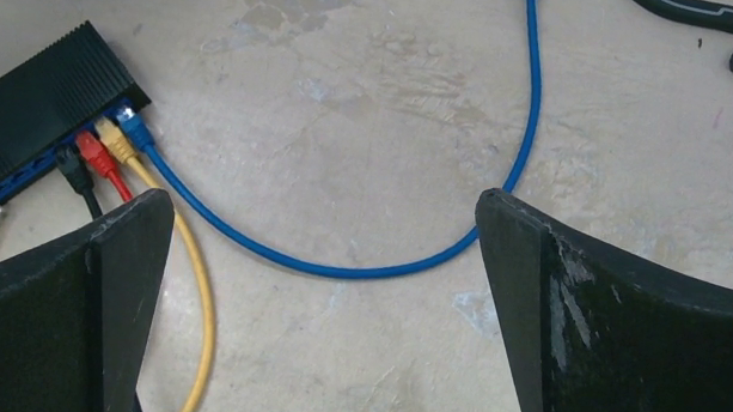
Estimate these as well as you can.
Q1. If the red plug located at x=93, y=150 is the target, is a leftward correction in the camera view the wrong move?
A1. no

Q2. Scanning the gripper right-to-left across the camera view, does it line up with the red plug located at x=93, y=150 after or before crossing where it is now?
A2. after

